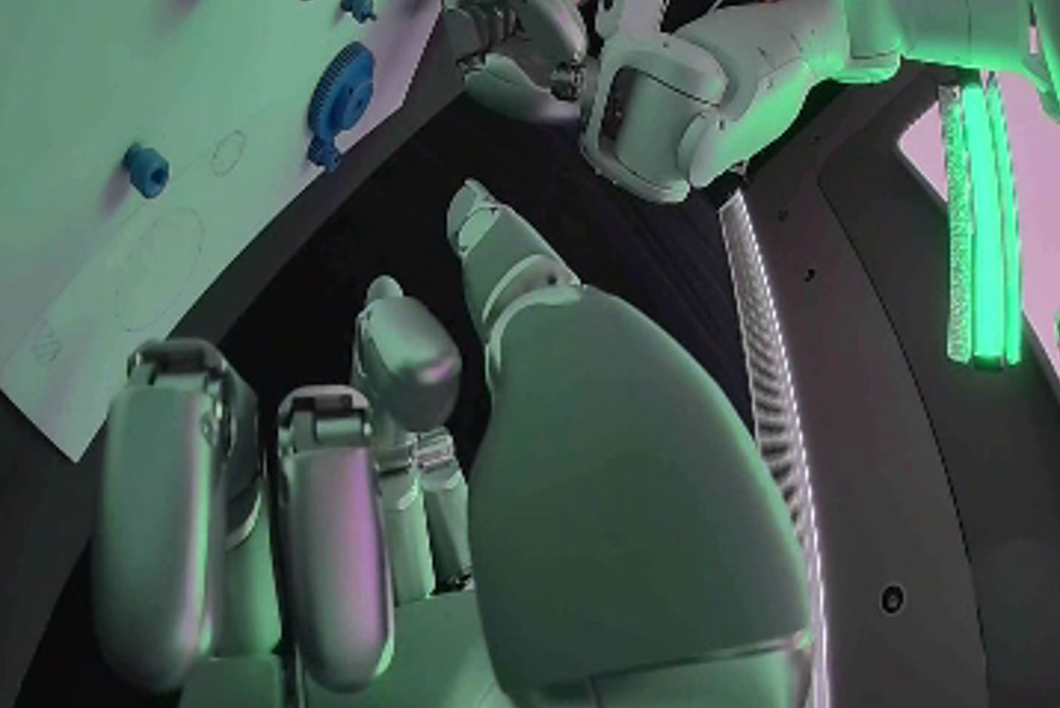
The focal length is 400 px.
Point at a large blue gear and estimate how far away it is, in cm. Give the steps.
Location: (344, 90)
Opposite edges: (311, 159), (366, 47)
Apparent size = sqrt((366 - 311)^2 + (159 - 47)^2) = 125 px
True size: about 7.8 cm
Depth = focal length * true size / apparent size = 400 * 7.8 / 125 = 25.0 cm
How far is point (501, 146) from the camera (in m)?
1.18
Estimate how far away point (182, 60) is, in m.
0.11
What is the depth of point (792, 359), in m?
1.60
